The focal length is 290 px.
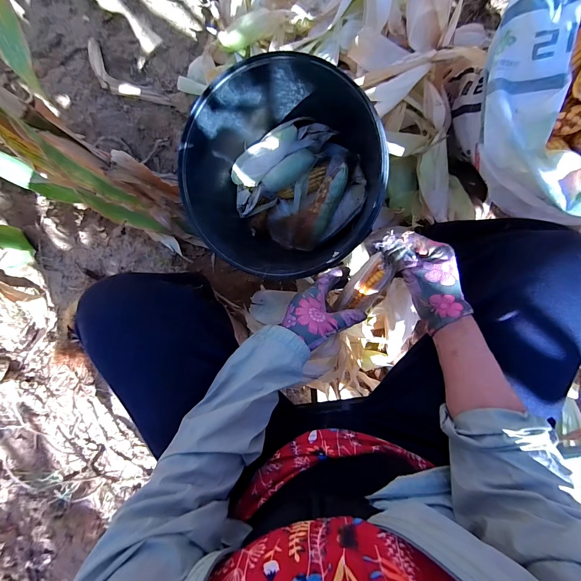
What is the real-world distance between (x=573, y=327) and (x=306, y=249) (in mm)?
480

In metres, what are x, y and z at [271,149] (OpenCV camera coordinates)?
(-0.040, -0.291, 0.606)

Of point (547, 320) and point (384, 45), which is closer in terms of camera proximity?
point (547, 320)

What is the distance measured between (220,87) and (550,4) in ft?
1.336

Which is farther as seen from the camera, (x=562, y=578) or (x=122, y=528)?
(x=122, y=528)

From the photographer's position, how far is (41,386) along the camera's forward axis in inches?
30.96

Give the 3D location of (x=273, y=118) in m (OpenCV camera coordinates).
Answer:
(-0.034, -0.340, 0.579)

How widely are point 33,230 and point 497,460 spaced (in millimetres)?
1098

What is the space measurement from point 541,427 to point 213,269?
0.699 metres

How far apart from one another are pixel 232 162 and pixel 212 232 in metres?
0.174

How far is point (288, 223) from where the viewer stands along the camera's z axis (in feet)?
2.266

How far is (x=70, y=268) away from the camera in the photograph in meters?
0.815

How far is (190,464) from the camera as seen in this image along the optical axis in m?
0.281

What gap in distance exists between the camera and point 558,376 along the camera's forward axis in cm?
31.0

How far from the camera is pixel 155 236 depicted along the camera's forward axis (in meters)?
0.767

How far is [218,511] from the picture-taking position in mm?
270

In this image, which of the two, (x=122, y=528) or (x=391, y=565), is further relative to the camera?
(x=122, y=528)

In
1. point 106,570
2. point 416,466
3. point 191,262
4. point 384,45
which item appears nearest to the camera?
point 106,570

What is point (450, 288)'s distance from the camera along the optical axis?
31.6 cm

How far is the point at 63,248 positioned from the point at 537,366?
1.041 meters

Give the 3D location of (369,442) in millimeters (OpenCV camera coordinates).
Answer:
(85, 163, 314)

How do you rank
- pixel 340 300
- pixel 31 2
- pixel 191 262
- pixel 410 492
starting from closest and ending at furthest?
pixel 410 492
pixel 340 300
pixel 191 262
pixel 31 2

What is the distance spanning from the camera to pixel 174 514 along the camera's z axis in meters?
0.247
